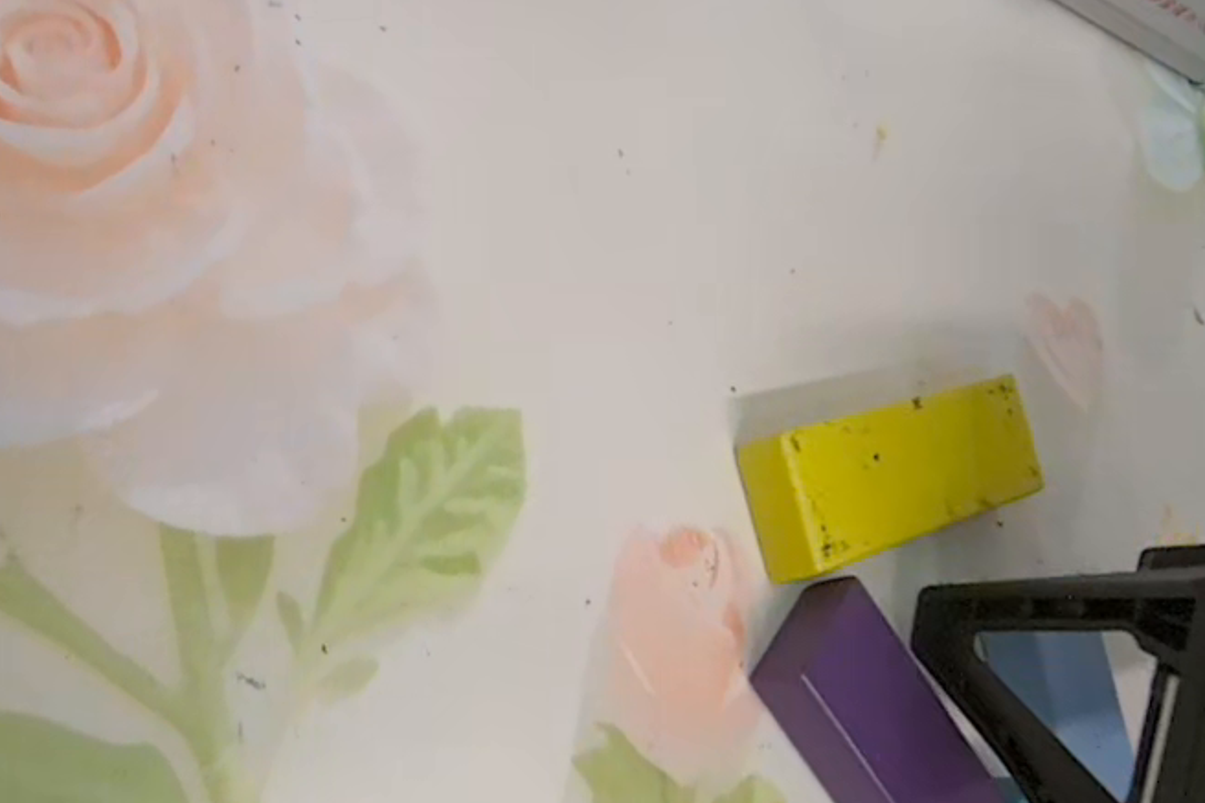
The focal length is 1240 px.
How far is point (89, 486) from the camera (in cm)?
18.8
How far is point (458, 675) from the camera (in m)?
0.217
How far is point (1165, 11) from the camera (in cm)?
39.4
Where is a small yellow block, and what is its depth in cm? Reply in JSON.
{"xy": [862, 484], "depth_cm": 26.9}
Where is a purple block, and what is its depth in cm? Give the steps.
Position in the image: (862, 713)
Opposite edges: (821, 785), (942, 698)
Apparent size = √((942 - 821)² + (785 - 698)²) = 149 px
True size ≈ 3.3 cm
Depth = focal length × true size / apparent size = 1240 × 3.3 / 149 = 27.5 cm
